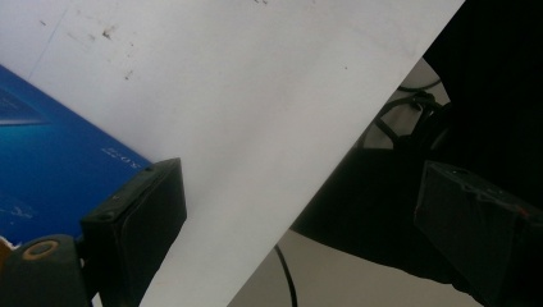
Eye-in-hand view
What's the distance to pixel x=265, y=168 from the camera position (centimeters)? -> 29.2cm
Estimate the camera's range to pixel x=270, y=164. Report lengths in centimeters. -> 29.2cm
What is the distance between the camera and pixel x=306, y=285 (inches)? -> 39.8in
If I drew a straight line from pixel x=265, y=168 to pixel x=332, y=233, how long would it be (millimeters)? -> 200mm
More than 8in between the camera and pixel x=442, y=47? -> yes
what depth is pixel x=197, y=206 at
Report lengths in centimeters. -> 29.8cm
